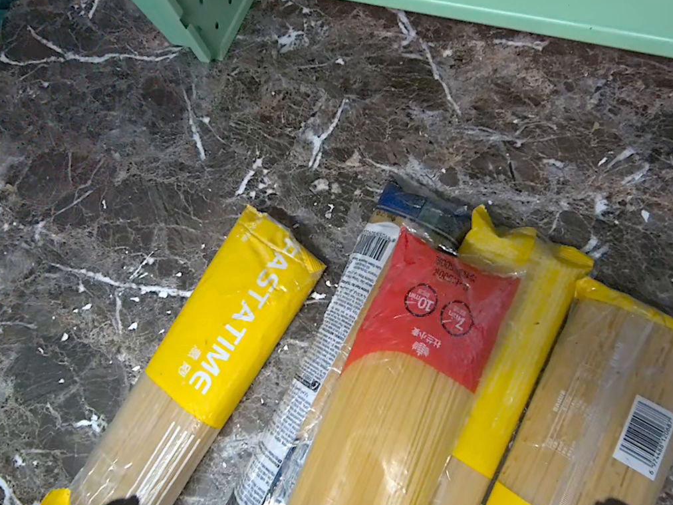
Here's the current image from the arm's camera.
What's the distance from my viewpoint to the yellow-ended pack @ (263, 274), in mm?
350 millimeters.
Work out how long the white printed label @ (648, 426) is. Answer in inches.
1.5 inches.
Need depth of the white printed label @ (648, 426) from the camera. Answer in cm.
26.5 centimeters.
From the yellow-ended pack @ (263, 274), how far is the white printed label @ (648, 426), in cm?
27.4 centimeters.
